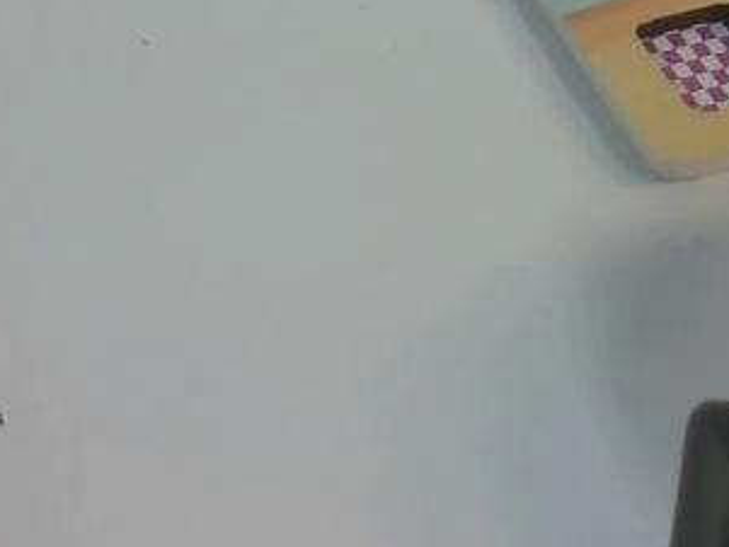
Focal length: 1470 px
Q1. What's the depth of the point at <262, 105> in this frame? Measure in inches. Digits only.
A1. 14.9

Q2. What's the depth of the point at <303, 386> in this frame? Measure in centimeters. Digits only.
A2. 31.6

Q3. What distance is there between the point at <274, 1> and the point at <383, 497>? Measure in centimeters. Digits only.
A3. 16.7

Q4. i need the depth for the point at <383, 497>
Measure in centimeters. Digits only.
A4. 29.5

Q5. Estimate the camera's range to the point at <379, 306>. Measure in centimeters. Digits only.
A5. 33.0

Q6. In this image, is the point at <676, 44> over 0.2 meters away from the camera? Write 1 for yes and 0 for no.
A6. 1

